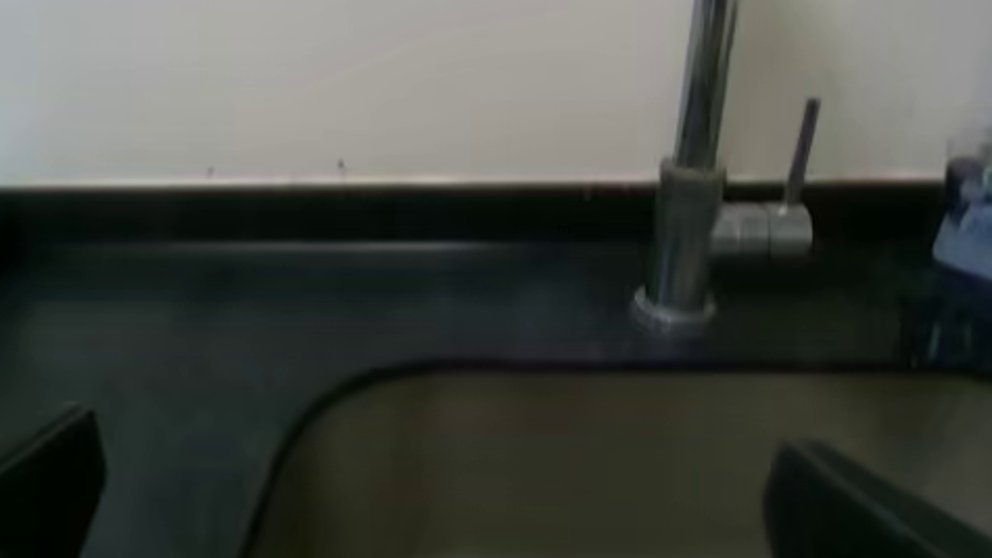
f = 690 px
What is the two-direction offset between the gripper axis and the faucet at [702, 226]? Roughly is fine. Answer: 6 in to the right, then 5 in down
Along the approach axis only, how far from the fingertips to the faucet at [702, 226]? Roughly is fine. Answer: roughly 11 in
